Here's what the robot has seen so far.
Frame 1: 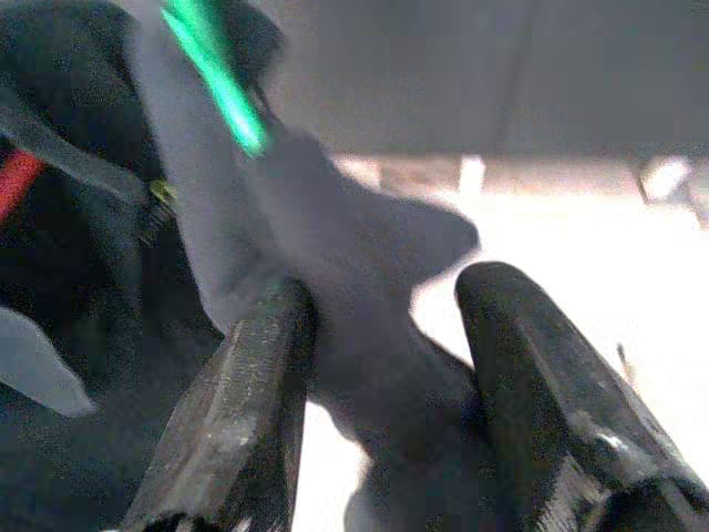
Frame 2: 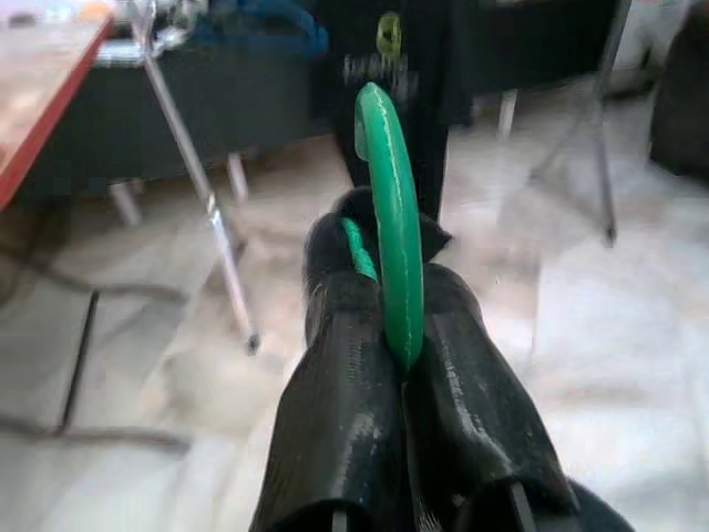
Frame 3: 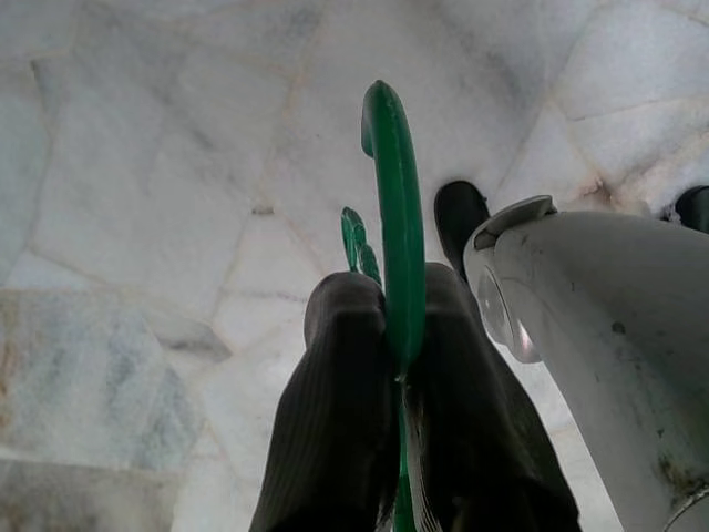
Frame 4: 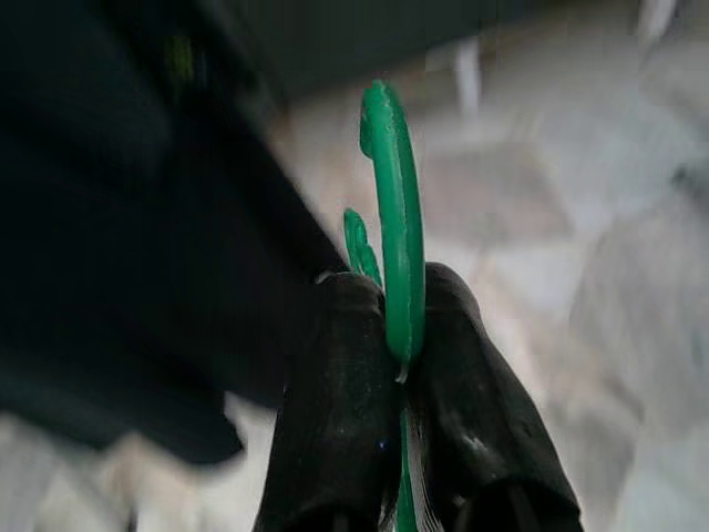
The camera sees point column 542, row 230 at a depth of 830 millimeters.
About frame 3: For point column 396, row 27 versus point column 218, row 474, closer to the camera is point column 396, row 27.
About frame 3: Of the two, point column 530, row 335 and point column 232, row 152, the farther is point column 232, row 152.
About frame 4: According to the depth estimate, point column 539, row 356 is 742 millimeters from the camera.
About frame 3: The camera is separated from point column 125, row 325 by 722 millimeters.
